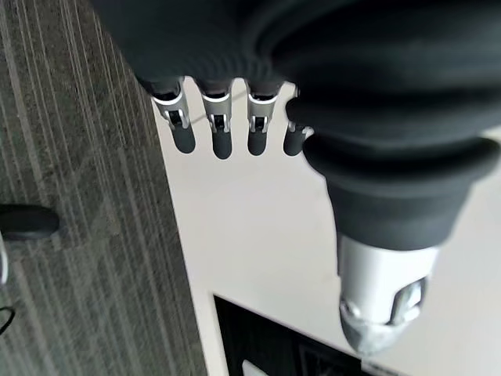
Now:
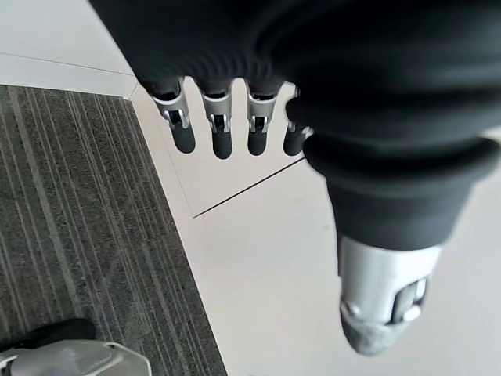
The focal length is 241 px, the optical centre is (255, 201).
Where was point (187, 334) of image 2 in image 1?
[156, 245]
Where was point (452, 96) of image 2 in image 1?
on the gripper
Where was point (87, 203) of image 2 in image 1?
[61, 89]
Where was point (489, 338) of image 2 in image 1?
[440, 285]
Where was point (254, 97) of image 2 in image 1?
on the gripper
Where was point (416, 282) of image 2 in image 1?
on the gripper
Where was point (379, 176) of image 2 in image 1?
on the gripper
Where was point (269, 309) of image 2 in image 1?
[234, 232]
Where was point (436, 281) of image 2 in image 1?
hidden
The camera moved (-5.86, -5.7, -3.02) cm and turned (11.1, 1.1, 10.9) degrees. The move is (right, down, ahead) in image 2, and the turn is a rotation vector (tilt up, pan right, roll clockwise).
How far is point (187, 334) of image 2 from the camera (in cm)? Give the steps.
Same point in image 1: (156, 245)
Lens distortion: small
Corrected for the turn = (156, 245) rotated by (-11.1, -1.1, -10.9) degrees = (159, 316)
Shift in x = 159 − 187 = -28 px
Pixels from centre = 159 − 255 = -96 px
Depth = (focal length × move right − pixels from centre × move ahead) ÷ shift = (241 × (-5.86) − (-96) × (-3.02)) ÷ (-28) = (-1412.26 − 289.92) ÷ (-28) = -1702.18 ÷ (-28) = 60.8 cm
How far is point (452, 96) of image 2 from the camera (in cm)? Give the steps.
Same point in image 1: it moves with the camera, so can't triangulate
Depth by eye ≈ 3.9 cm
